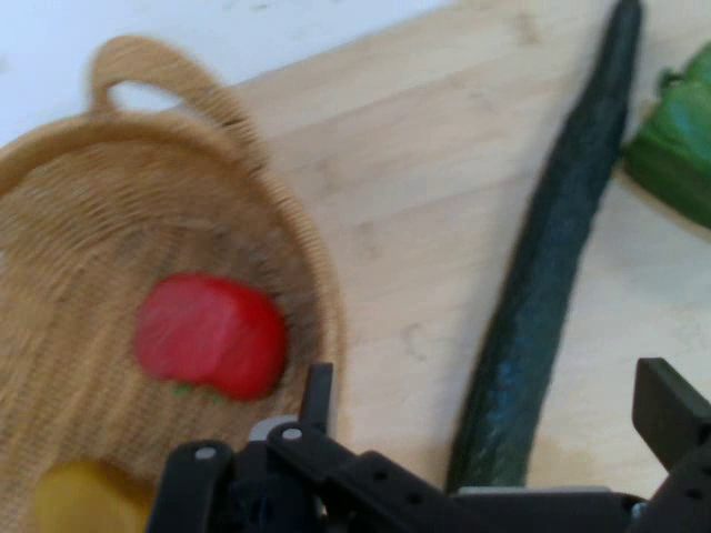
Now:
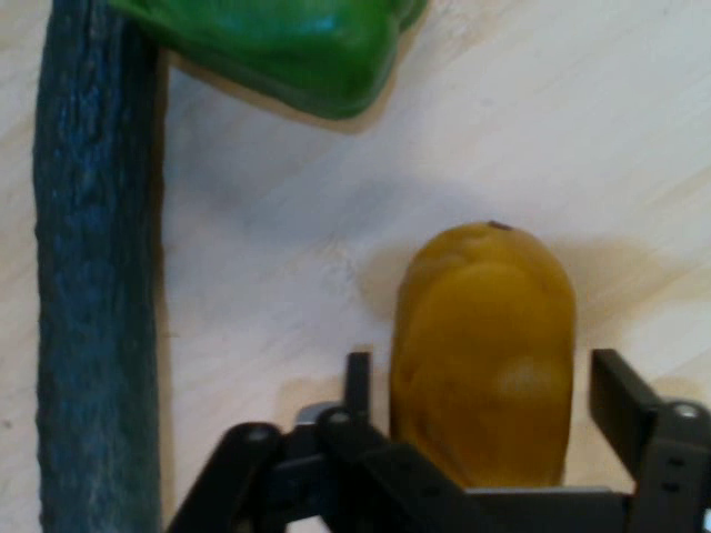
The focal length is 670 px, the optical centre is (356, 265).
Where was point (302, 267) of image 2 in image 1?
[664, 318]
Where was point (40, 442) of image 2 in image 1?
[485, 365]
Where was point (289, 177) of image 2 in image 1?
[671, 262]
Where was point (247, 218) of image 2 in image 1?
[634, 278]
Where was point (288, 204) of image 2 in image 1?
[665, 278]
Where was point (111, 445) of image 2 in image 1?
[531, 381]
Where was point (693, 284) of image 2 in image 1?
out of view
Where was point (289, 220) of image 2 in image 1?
[663, 288]
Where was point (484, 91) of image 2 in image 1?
out of view
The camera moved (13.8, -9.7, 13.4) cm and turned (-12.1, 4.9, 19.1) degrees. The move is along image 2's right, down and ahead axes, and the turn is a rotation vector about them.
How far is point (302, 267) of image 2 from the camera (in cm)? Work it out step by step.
In image 1: (664, 318)
Lens distortion: small
Corrected for the turn = (664, 318) rotated by (12.1, -4.9, -19.1) degrees = (581, 86)
Parallax in x = 581 − 302 = 279 px
Pixels from centre = 581 − 356 = 225 px
Depth = (focal length × move right − pixels from centre × move ahead) / parallax = (670 × 13.8 − 225 × 13.4) / 279 = (9246 − 3015) / 279 = 6231 / 279 = 22.3 cm
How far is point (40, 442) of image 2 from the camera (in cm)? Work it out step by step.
In image 1: (485, 365)
Lens distortion: small
Corrected for the turn = (485, 365) rotated by (12.1, -4.9, -19.1) degrees = (429, 187)
Parallax in x = 429 − 40 = 389 px
Pixels from centre = 429 − 356 = 73 px
Depth = (focal length × move right − pixels from centre × move ahead) / parallax = (670 × 13.8 − 73 × 13.4) / 389 = (9246 − 978.2) / 389 = 8267.8 / 389 = 21.3 cm
